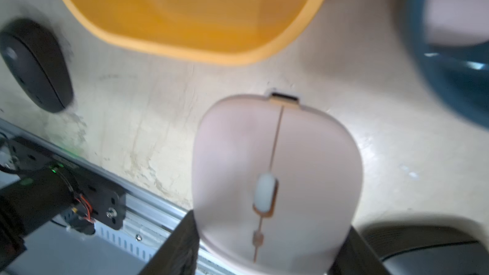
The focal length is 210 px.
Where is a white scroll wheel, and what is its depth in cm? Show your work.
Pixel: (267, 180)
Edges: (261, 212), (268, 173)
Apparent size = √((268 − 261)² + (212 − 173)²) = 40 px
True size ≈ 1.4 cm
Depth = focal length × true size ÷ apparent size = 210 × 1.4 ÷ 40 = 7.3 cm
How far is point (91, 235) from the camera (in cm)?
33.1
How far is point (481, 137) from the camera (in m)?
0.14
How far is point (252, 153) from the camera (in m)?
0.07
